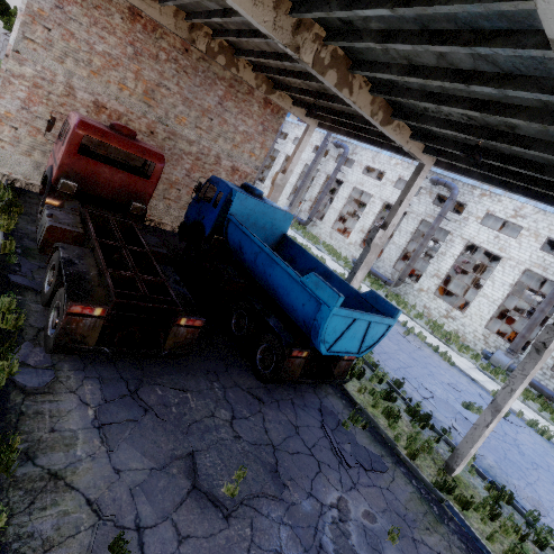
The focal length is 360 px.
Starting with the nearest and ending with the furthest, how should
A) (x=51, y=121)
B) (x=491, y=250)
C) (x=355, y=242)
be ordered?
(x=51, y=121)
(x=491, y=250)
(x=355, y=242)

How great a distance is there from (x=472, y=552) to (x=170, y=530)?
6.67 meters

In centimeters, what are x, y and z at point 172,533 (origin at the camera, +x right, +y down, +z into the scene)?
(-148, 360, 540)

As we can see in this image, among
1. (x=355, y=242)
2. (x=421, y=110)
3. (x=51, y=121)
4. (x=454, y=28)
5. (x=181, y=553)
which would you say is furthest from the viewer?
(x=355, y=242)

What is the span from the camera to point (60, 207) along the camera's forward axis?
34.4ft

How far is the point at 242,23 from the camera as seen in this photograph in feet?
34.7

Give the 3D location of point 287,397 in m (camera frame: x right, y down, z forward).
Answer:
(0.26, 3.12, 9.78)

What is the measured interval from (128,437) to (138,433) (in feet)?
0.62

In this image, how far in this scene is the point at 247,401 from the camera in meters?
8.80

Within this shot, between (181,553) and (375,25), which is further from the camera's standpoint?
(375,25)

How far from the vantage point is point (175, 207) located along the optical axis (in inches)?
659

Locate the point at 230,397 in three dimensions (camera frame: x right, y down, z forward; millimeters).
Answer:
(-1080, 2765, 8639)

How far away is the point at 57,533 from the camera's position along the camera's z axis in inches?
185

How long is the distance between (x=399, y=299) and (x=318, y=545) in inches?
979

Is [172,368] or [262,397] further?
[262,397]

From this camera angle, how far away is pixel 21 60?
11.2 m

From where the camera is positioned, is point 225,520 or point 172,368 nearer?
point 225,520

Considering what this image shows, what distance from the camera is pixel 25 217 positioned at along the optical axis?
37.1ft

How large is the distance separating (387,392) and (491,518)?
3986mm

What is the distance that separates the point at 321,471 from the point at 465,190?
1115 inches

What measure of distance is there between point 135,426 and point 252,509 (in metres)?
2.45

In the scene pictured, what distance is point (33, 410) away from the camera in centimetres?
590

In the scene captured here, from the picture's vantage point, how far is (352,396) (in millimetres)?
11308
